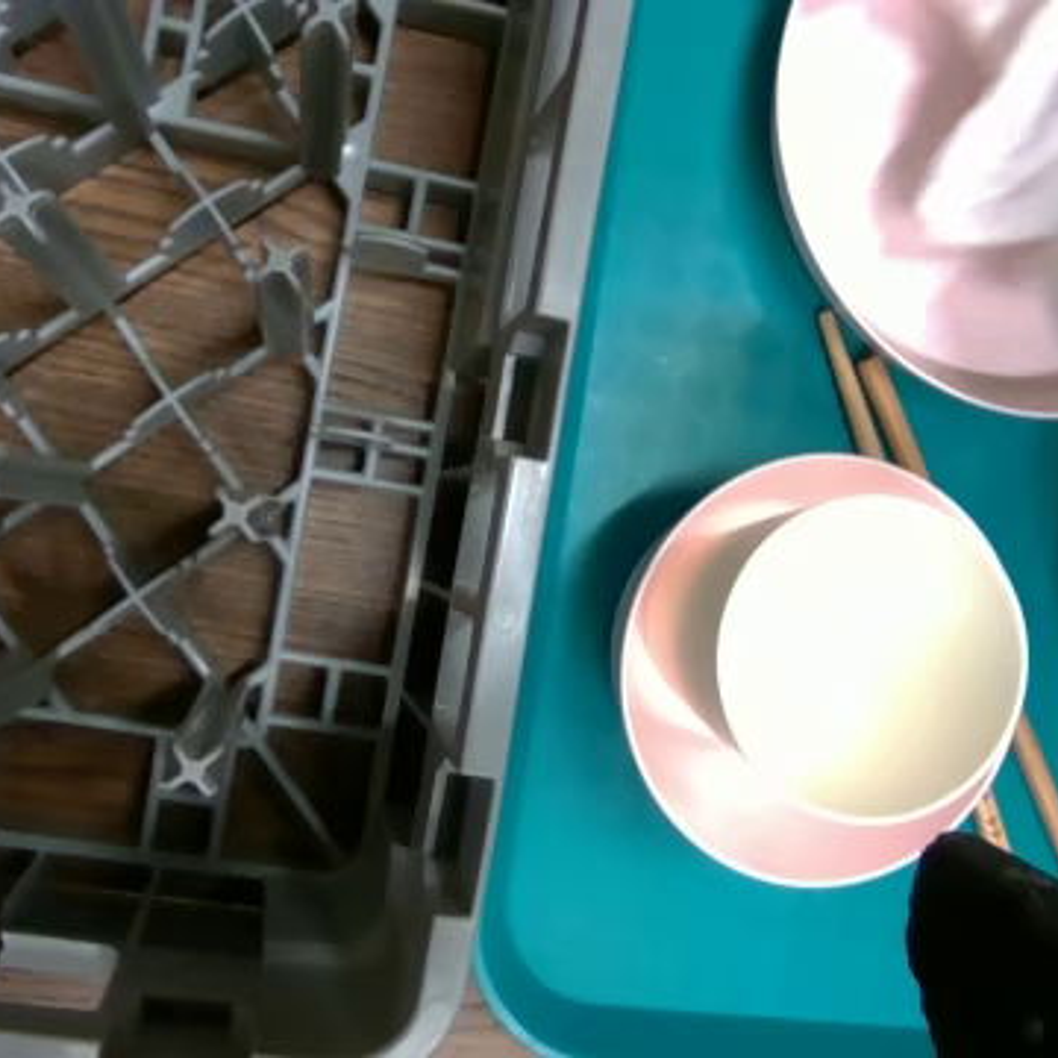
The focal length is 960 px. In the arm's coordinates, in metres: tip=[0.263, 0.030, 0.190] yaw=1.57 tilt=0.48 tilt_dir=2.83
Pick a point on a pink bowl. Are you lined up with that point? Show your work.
Pink bowl: pixel (786, 847)
Where the gripper would land: (354, 647)
Gap right in the picture ~ 0.122 m
Gap up in the picture ~ -0.055 m
Picture right, in the arm's axes = (cos(yaw), sin(yaw)) = (cos(1.57), sin(1.57)) = (0.001, 1.000)
Picture up, in the arm's axes = (-sin(yaw), cos(yaw)) = (-1.000, 0.001)
Move = gap right * picture right + gap up * picture up = 0.122 * (0.001, 1.000) + (-0.055) * (-1.000, 0.001) = (0.055, 0.122) m
New position = tip + move = (0.263, 0.030) + (0.055, 0.122) = (0.318, 0.152) m
Length of the move = sqrt(0.055**2 + 0.122**2) = 0.134 m
Lined up (within 0.02 m)? 0.134 >= 0.02, so no
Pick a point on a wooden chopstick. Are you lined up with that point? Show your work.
Wooden chopstick: pixel (877, 377)
Where the gripper would land: (354, 647)
Gap right in the picture ~ 0.168 m
Gap up in the picture ~ 0.086 m
Picture right, in the arm's axes = (cos(yaw), sin(yaw)) = (cos(1.57), sin(1.57)) = (0.001, 1.000)
Picture up, in the arm's axes = (-sin(yaw), cos(yaw)) = (-1.000, 0.001)
Move = gap right * picture right + gap up * picture up = 0.168 * (0.001, 1.000) + 0.086 * (-1.000, 0.001) = (-0.086, 0.168) m
New position = tip + move = (0.263, 0.030) + (-0.086, 0.168) = (0.177, 0.198) m
Length of the move = sqrt((-0.086)**2 + 0.168**2) = 0.189 m
Lined up (within 0.02 m)? 0.189 >= 0.02, so no
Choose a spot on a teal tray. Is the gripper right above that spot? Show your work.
Teal tray: pixel (653, 956)
Where the gripper would land: (354, 647)
Gap right in the picture ~ 0.096 m
Gap up in the picture ~ -0.101 m
Picture right, in the arm's axes = (cos(yaw), sin(yaw)) = (cos(1.57), sin(1.57)) = (0.001, 1.000)
Picture up, in the arm's axes = (-sin(yaw), cos(yaw)) = (-1.000, 0.001)
Move = gap right * picture right + gap up * picture up = 0.096 * (0.001, 1.000) + (-0.101) * (-1.000, 0.001) = (0.101, 0.096) m
New position = tip + move = (0.263, 0.030) + (0.101, 0.096) = (0.364, 0.126) m
Length of the move = sqrt(0.101**2 + 0.096**2) = 0.139 m
Lined up (within 0.02 m)? 0.139 >= 0.02, so no
